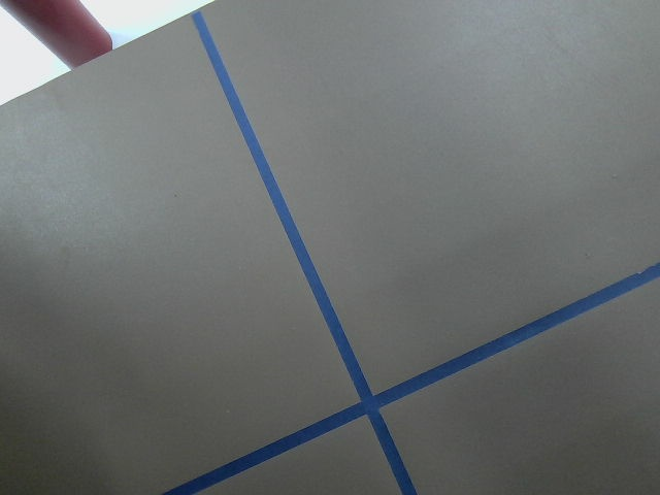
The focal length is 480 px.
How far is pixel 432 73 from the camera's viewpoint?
426mm

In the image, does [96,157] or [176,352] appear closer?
[176,352]

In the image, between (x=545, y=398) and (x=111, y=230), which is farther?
(x=111, y=230)

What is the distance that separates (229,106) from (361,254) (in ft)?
0.603

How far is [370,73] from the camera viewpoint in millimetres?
432

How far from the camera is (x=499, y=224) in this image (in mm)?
392

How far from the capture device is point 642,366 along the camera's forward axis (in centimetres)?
35.9

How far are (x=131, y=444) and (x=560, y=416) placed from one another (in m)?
0.335

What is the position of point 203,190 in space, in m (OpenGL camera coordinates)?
(-0.112, 0.053, -0.425)

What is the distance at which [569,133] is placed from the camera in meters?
0.402

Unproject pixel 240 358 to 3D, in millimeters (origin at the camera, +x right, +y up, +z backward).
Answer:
(-73, -88, -392)

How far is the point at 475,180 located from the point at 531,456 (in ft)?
0.714

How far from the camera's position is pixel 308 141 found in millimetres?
424

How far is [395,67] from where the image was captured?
430 millimetres

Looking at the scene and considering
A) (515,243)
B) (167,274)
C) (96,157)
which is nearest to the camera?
(515,243)

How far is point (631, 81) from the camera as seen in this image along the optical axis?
1.330 ft

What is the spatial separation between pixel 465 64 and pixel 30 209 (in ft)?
1.361

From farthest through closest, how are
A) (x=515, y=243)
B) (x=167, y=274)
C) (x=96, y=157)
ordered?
1. (x=96, y=157)
2. (x=167, y=274)
3. (x=515, y=243)

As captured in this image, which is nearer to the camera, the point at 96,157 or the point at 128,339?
the point at 128,339

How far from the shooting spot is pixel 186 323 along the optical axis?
40.2 cm

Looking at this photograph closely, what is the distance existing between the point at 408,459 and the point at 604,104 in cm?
33.2

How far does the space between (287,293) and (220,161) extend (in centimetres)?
13.5

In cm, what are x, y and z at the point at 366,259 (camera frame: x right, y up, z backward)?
(3.0, -0.8, -39.8)
